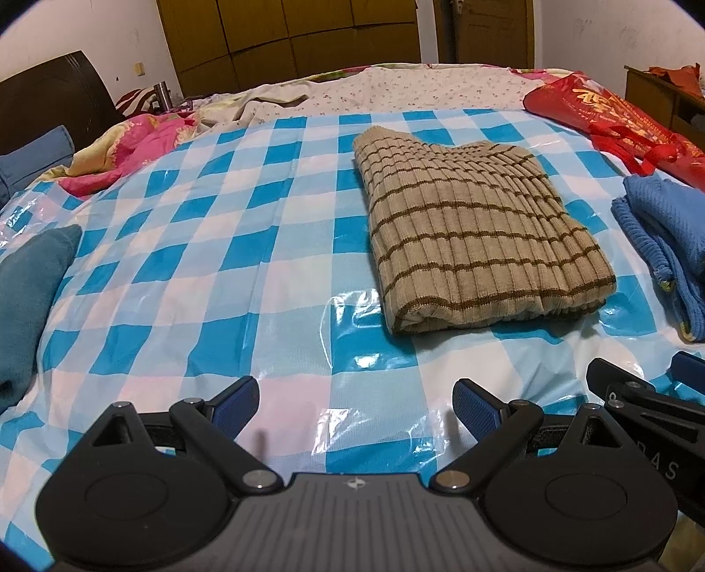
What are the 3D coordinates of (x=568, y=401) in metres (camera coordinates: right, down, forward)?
(0.126, 0.057, 0.159)

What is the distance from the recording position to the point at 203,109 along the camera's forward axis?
2.929 feet

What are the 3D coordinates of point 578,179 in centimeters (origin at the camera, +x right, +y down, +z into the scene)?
(27.3, -15.5, 31.2)

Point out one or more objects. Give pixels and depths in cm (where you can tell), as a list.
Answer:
- teal cloth (27, 299)
- blue-and-white checked plastic sheet (220, 247): 31.1 cm

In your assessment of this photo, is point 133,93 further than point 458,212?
Yes

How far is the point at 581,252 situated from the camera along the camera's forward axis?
0.642ft

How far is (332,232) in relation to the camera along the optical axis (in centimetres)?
29.6

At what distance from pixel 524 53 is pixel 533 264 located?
3.284 m

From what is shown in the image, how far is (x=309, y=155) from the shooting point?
16.80 inches

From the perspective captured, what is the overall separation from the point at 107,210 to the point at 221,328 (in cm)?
40.3

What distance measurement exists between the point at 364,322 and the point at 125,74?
2062mm

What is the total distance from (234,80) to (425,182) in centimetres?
232.5

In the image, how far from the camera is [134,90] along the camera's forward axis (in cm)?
111.6

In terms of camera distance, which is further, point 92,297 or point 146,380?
point 92,297

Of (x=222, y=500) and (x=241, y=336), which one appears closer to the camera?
(x=222, y=500)

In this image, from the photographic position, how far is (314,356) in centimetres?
21.4

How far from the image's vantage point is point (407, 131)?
0.448m

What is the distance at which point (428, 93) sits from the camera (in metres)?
0.646
